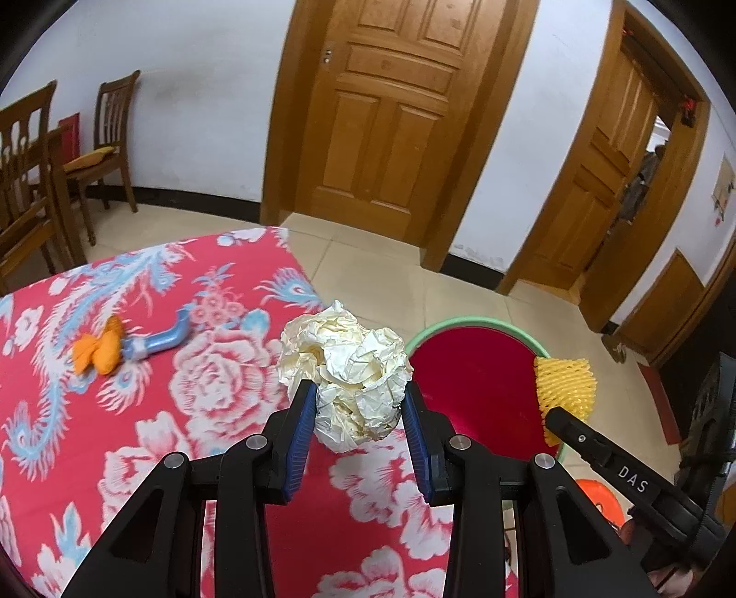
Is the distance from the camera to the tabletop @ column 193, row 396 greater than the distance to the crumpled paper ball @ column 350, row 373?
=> yes
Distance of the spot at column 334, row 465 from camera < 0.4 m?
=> yes
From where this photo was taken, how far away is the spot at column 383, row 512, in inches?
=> The spot at column 383, row 512 sits about 6.5 in away.
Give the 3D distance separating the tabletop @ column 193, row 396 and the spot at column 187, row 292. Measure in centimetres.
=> That's roughly 12.8 cm.
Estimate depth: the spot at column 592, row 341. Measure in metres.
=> About 1.424 m from the camera.
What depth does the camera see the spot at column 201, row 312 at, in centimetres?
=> Roughly 25.3 cm.
